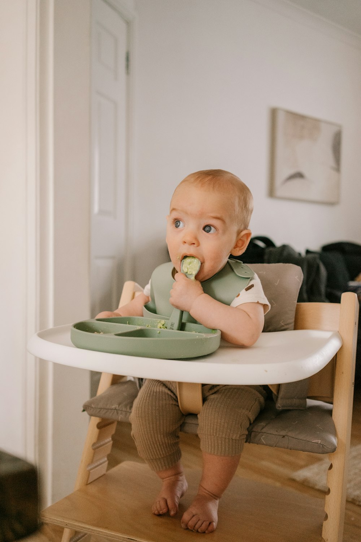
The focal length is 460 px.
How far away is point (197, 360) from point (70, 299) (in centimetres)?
80

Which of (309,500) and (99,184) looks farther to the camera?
(99,184)

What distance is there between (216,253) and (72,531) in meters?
0.74

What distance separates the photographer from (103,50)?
232cm

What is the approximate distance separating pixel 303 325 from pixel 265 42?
2.87 metres

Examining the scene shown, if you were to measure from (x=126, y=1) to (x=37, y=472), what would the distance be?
8.40 feet

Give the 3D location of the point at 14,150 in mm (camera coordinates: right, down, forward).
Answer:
(-474, -345, 1324)

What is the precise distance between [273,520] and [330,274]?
2.37 m

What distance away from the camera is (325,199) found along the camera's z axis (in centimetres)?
381

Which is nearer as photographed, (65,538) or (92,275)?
(65,538)

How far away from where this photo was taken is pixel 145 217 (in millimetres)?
2656

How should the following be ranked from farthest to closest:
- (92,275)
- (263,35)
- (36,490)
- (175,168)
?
(263,35) > (175,168) > (92,275) > (36,490)

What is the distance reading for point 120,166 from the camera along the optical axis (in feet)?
8.31

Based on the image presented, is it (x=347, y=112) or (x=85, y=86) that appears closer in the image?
(x=85, y=86)

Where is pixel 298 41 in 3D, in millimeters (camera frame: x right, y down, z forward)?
(906, -1761, 3562)

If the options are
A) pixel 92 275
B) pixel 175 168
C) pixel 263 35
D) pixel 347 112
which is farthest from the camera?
pixel 347 112

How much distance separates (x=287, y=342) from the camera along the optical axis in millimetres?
817

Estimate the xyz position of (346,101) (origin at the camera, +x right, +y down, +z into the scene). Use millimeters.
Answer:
(1446, -1474, 4031)

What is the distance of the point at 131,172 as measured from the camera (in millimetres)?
2576

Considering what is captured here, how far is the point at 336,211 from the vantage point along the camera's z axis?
3990 mm

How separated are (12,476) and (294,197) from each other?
339 centimetres

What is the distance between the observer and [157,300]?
913 millimetres

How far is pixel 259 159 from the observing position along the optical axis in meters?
3.31
